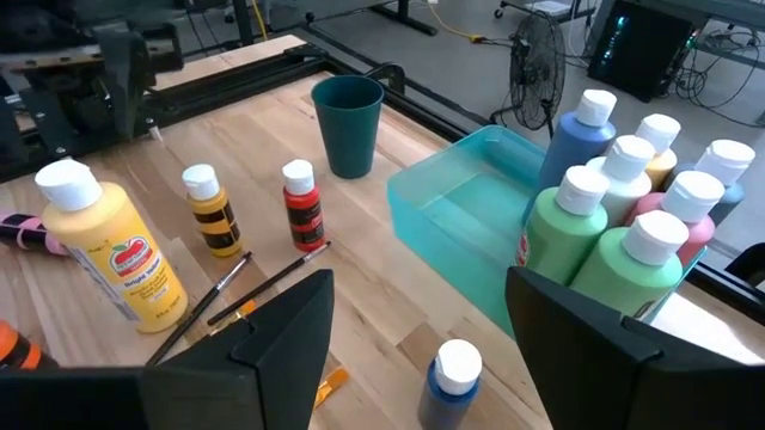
**Question:** Loading items starting from the right side of the image, is the white cap at pixel 69,186 loaded before or after the dark green cup?
**Answer:** after

**Question:** If something were placed exactly halfway between the red bottle at pixel 301,191 and the small blue bottle at pixel 450,389, would it appear to the right of the red bottle at pixel 301,191?
**Answer:** yes

**Question:** Turn this photo 90° to the right: does the small blue bottle at pixel 450,389 end up above or below the white cap at pixel 69,186?
**Answer:** below

**Question:** Suppose someone pokes the yellow bottle at pixel 91,219 so it slides left in the picture; does it go toward the centre or away from the centre of the frame?
**Answer:** away from the centre

**Question:** Without any mirroring error, which side of the gripper does the dark green cup show up on in the camera image, left or right?
**Answer:** left

**Question:** Using the usual image convention with the origin at the top-left corner, which has a smaller row index: the dark green cup or the small blue bottle at pixel 450,389?
**Answer:** the dark green cup

